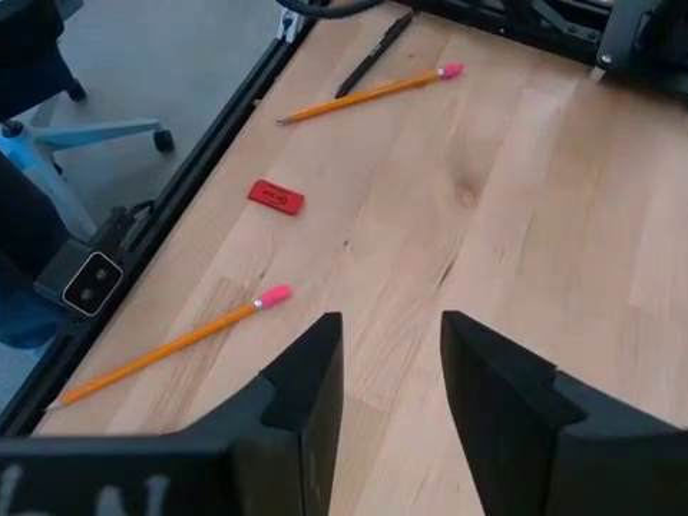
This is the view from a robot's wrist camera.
> distance camera point (622, 326)
(A) 21.2 cm
(B) 12.1 cm
(C) 37.1 cm
(D) 65.0 cm
C
> what depth is point (215, 241) at
(A) 192.4 cm
(B) 18.8 cm
(C) 88.6 cm
(D) 40.8 cm
D
> What's the depth to point (119, 338)?
(A) 97.2 cm
(B) 37.4 cm
(C) 156.9 cm
(D) 60.3 cm
B
> Is point (598, 205) nearer the camera than point (134, 191), or is it the reverse?
(A) point (134, 191)
(B) point (598, 205)
B
> Estimate how far point (215, 241) lies from point (622, 326) in the physical scene.
(A) 34.7 cm
(B) 121.8 cm
(C) 65.0 cm
A
> Depth estimate for point (521, 27), please.
(A) 48.7 cm
(B) 95.3 cm
A
> Camera-to-point (381, 178) range?
(A) 79.7 cm
(B) 43.2 cm
(C) 12.7 cm
(D) 23.4 cm
B
> What's the as-the-crow-flies distance from point (598, 205) to point (521, 27)?
(A) 21.3 cm
(B) 37.8 cm
A
